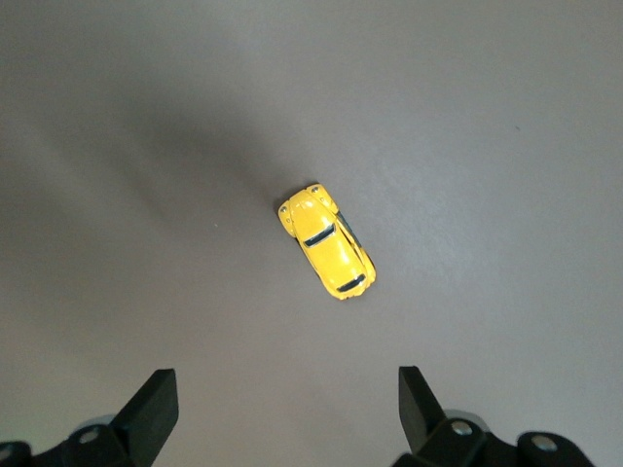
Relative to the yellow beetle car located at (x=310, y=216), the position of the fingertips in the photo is lower.
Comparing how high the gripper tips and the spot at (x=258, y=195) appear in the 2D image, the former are lower.
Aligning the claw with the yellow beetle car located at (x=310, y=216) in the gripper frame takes 0.9 centimetres to the right and 5.9 centimetres up.
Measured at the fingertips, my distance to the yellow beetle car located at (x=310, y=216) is 14.8 centimetres.
